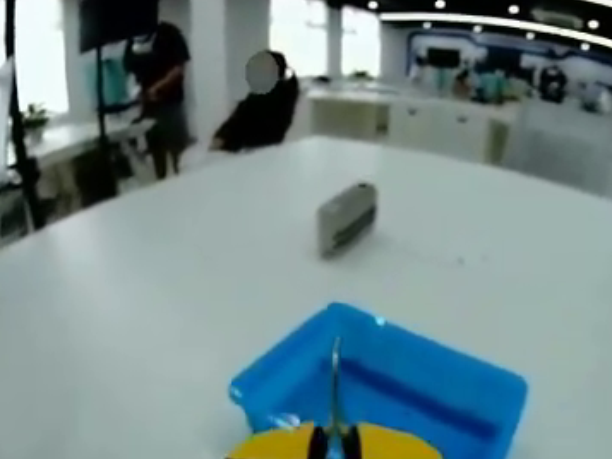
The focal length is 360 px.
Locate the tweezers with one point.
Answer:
(335, 393)

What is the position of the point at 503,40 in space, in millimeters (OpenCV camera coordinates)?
(2922, -2940, 4392)

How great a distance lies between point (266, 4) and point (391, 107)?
239.1 centimetres

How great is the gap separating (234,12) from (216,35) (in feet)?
1.048

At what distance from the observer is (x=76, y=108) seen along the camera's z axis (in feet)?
11.818

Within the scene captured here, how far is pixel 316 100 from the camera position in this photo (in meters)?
3.392

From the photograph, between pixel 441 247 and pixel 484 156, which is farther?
pixel 484 156

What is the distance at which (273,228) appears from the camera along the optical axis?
0.557m

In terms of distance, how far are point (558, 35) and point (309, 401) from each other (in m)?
5.884

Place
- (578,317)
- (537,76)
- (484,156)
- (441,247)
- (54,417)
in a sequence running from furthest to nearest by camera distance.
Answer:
(537,76) → (484,156) → (441,247) → (578,317) → (54,417)

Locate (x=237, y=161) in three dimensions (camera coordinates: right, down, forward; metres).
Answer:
(-0.182, -0.179, 0.938)

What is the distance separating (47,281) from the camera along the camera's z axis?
1.405 ft

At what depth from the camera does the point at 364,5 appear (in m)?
5.277

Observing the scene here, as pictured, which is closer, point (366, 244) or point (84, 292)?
point (84, 292)

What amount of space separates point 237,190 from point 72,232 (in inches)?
13.44

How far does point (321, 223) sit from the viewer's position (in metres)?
0.458

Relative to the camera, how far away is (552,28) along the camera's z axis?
376.4 cm

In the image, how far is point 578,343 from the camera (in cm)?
28.9
